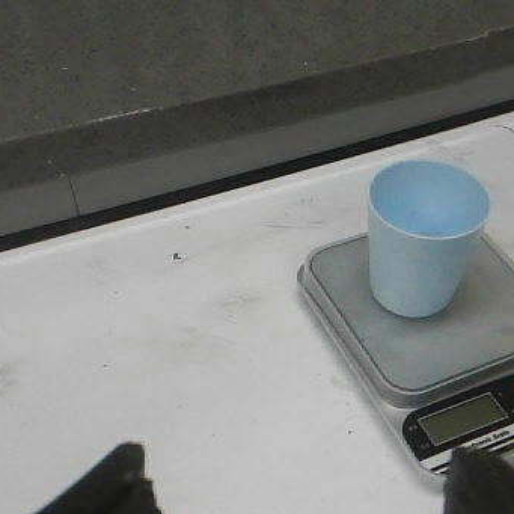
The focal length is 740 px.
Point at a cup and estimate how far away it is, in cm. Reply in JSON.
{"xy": [427, 204], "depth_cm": 47.9}
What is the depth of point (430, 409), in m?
0.461
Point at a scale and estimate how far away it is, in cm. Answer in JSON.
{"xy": [487, 376], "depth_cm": 47.7}
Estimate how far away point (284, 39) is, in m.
0.626
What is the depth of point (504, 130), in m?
0.718
